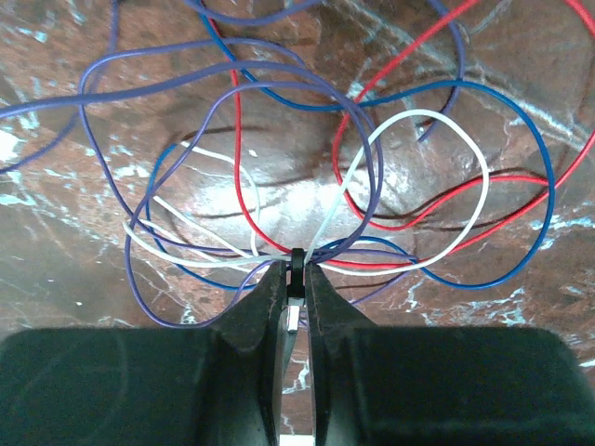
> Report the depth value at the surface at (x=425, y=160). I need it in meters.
0.152 m
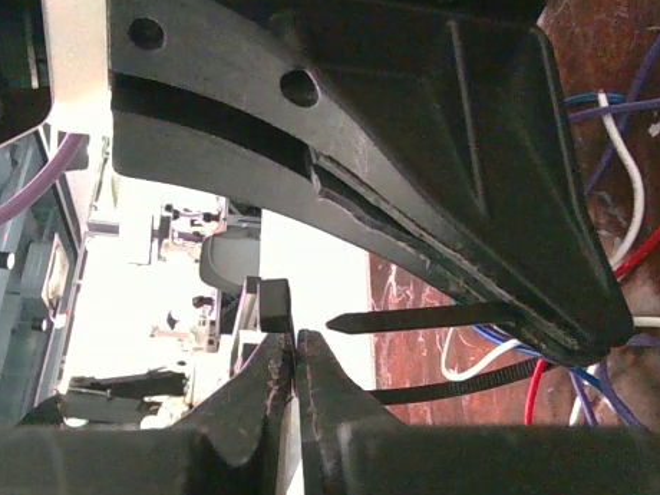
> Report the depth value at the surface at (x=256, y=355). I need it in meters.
0.119 m
